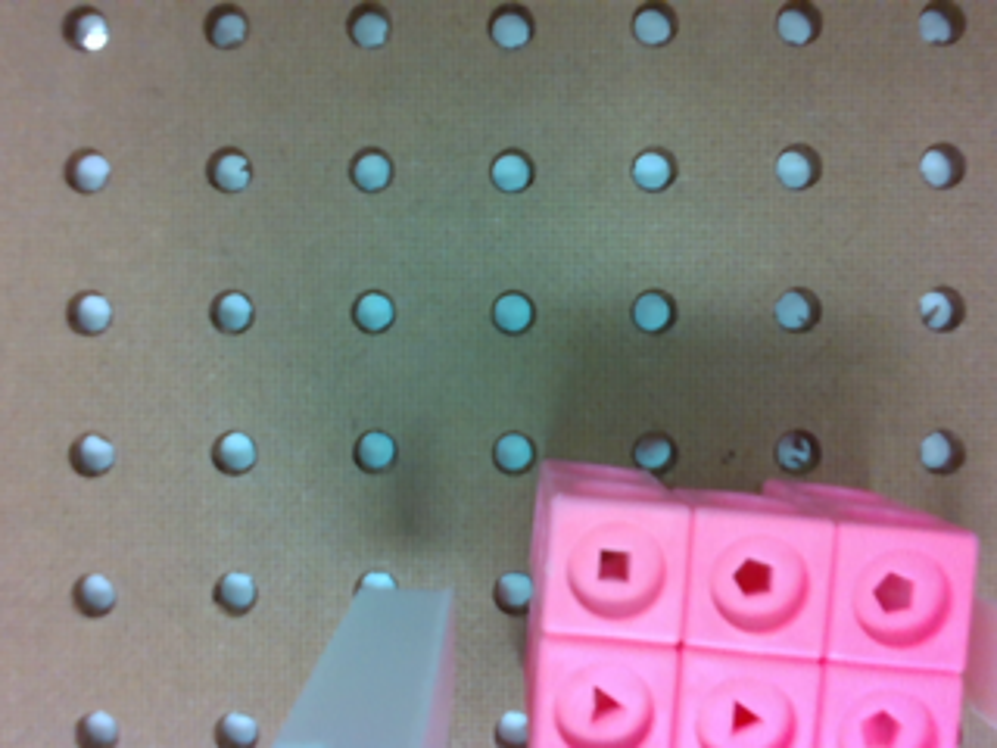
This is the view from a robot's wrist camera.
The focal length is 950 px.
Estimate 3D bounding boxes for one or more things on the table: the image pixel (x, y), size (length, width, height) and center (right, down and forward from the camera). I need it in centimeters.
1. pink plastic block: [609, 553], [2.3, 2.1, 4.0], [1.6, 2.6, 15.2] cm

